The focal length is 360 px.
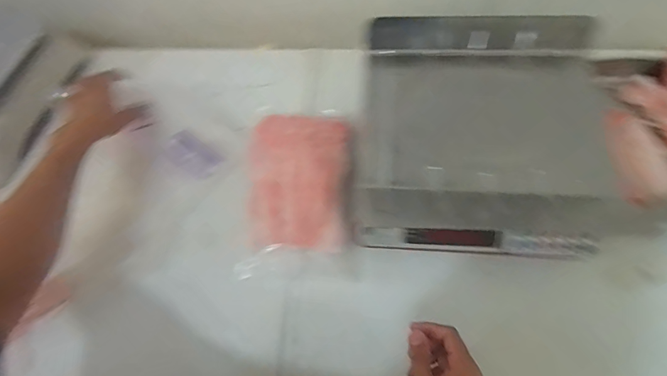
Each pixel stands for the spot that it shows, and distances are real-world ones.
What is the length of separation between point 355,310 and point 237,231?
8.60 inches

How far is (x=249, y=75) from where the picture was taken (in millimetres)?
745

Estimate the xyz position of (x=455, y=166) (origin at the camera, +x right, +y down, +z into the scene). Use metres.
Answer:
(0.173, -0.031, 0.517)

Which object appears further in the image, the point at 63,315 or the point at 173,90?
the point at 173,90

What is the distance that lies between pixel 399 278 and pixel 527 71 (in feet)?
1.23

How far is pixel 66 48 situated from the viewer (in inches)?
28.68

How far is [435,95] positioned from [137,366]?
1.950ft

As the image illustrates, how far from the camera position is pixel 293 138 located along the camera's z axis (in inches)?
24.10

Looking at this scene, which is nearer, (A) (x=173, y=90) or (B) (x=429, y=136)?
(B) (x=429, y=136)

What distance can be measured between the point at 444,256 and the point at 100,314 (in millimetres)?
523

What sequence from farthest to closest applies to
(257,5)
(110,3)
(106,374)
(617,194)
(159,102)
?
1. (257,5)
2. (110,3)
3. (159,102)
4. (617,194)
5. (106,374)

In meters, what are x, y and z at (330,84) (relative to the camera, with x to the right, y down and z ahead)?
(-0.006, -0.206, 0.724)

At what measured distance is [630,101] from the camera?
0.65 m

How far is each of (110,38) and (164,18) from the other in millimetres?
127

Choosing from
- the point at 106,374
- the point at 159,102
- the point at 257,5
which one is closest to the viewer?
the point at 106,374

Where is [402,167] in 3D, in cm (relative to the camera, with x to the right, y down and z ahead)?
(10.1, -3.0, 53.0)

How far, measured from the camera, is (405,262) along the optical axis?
53.7 centimetres

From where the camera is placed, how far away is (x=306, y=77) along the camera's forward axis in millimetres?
745

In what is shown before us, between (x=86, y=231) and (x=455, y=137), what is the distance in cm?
60.3

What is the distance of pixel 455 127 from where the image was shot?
0.54 m

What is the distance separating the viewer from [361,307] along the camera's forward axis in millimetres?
533

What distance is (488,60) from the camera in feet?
1.89
